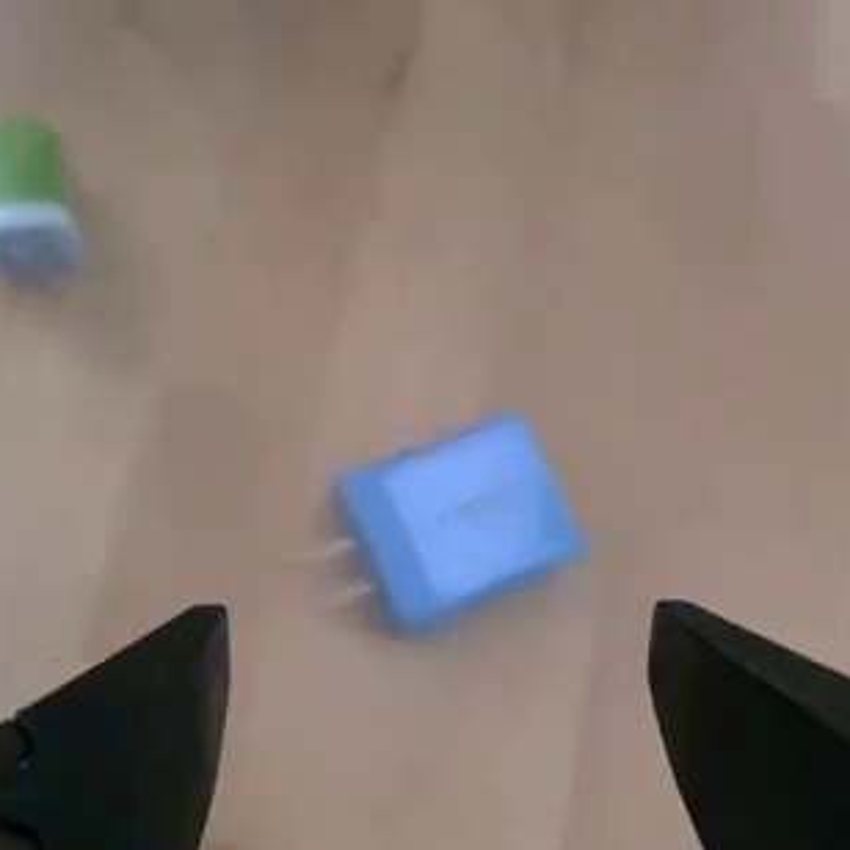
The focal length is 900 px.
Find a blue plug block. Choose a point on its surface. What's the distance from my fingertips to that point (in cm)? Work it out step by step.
Where the fingertips would meet: at (453, 645), depth ≈ 10.9 cm
Blue plug block: at (451, 520), depth ≈ 23.5 cm
Forward = object depth − fingertip depth = 23.5 − 10.9 = 12.6 cm
Right of the fingertips ≈ 1.2 cm
Down from the fingertips ≈ -1.1 cm
Distance = √(forward² + right² + down²) = √(12.6² + 1.2² + (-1.1)²) = 12.7 cm
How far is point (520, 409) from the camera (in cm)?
27.3
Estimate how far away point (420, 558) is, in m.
0.232
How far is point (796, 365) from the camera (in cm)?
28.8
